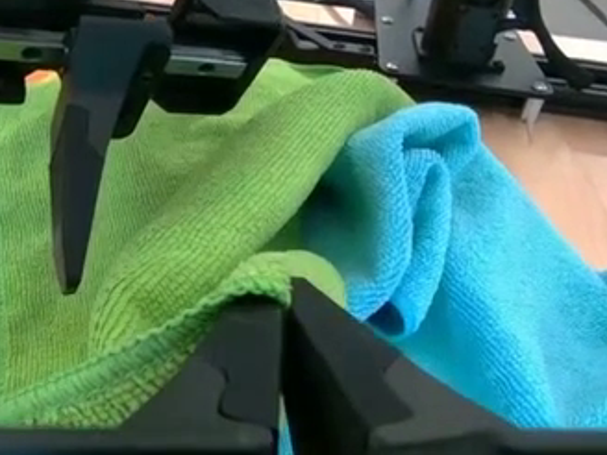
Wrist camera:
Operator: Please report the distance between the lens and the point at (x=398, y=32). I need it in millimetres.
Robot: 515 millimetres.
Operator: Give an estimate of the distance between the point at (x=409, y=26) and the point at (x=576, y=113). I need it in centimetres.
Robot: 15.0 centimetres.
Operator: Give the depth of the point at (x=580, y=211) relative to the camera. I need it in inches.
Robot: 14.9 inches.
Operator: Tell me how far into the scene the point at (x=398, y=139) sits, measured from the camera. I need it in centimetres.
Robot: 23.3 centimetres.
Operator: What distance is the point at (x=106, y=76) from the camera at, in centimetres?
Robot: 17.5 centimetres.
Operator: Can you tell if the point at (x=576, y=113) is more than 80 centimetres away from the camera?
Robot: No.
